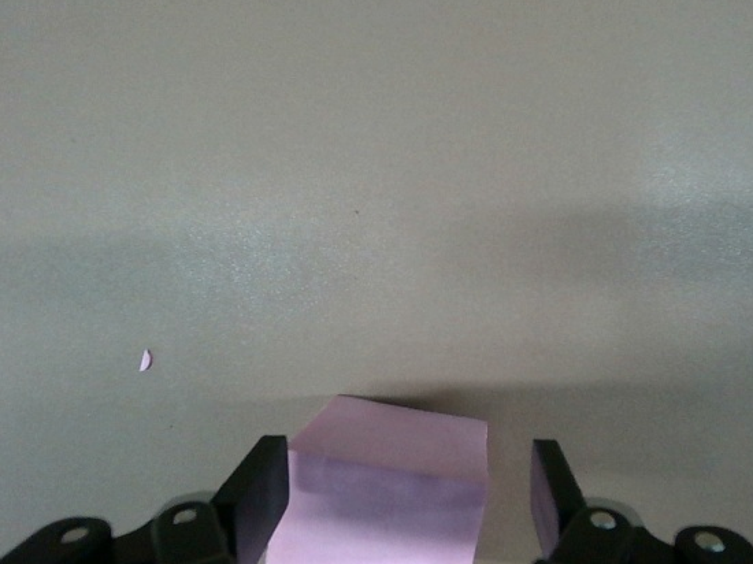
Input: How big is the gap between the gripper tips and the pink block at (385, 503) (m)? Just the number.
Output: 0.012
